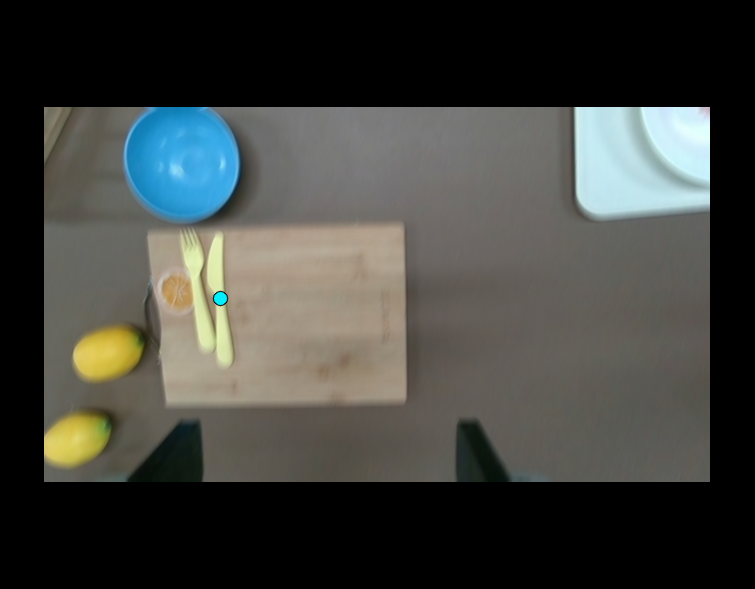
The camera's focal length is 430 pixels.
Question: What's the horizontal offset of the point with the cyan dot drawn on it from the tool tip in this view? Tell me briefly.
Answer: 16.7 centimetres to the left, more or less.

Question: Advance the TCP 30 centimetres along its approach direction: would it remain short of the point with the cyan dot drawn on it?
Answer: Yes

